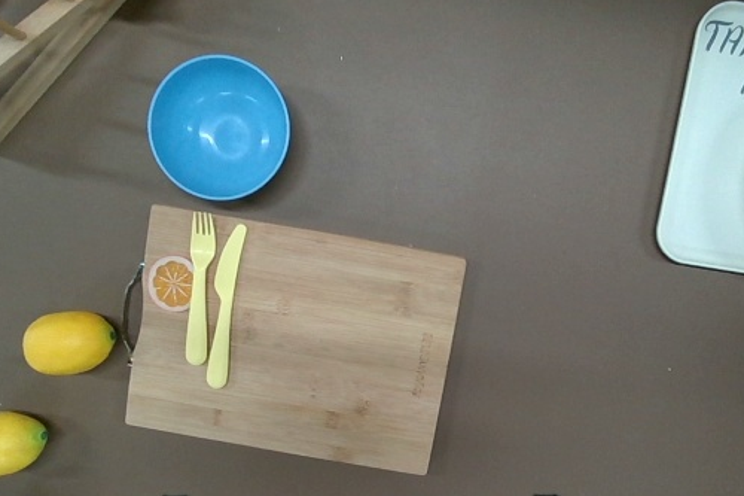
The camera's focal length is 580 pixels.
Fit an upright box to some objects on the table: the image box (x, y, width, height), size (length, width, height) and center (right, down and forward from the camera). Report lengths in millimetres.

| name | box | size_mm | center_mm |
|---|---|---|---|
| yellow lemon | [22, 311, 96, 64] | [79, 60, 55] | [-304, 96, 601] |
| blue bowl | [147, 55, 143, 146] | [134, 131, 46] | [-147, -116, 593] |

